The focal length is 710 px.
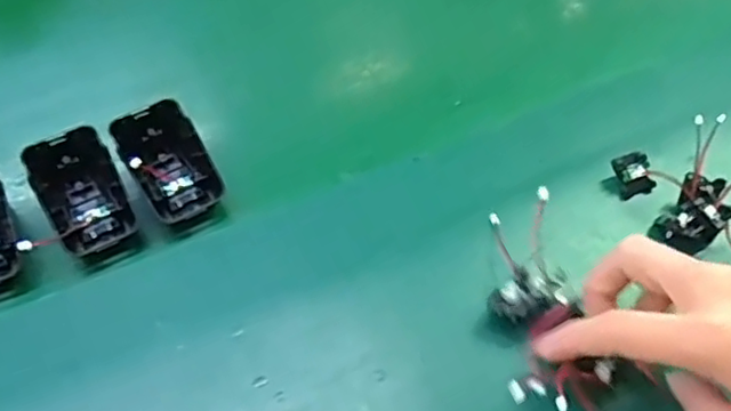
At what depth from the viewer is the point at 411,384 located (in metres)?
0.35

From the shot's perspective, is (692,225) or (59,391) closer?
(59,391)

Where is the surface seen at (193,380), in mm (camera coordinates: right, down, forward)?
(-84, 86, 347)

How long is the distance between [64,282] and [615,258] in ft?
0.95

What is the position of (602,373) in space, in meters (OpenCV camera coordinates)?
(0.112, 0.080, 0.335)

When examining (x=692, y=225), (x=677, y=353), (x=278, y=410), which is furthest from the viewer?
(x=692, y=225)

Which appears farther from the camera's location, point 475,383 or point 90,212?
point 90,212

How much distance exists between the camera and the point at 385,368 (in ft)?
1.15

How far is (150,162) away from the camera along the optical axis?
417mm

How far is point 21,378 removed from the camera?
35.3cm

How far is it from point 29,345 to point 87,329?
3.0cm

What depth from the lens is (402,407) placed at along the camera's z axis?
34.0cm

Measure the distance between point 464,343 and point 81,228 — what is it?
0.721 ft

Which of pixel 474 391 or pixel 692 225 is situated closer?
pixel 474 391

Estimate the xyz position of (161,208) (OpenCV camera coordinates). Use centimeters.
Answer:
(-11.6, 0.2, 40.3)

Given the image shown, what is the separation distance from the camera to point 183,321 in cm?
36.8

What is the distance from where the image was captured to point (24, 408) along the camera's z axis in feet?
1.12

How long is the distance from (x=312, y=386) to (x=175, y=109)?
0.18 metres

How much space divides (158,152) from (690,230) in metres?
0.30

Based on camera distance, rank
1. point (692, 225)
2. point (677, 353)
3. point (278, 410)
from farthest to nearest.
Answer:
point (692, 225)
point (278, 410)
point (677, 353)

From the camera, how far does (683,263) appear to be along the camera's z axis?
0.982 feet

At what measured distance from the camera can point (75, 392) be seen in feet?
1.14

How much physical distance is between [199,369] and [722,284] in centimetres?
24.0
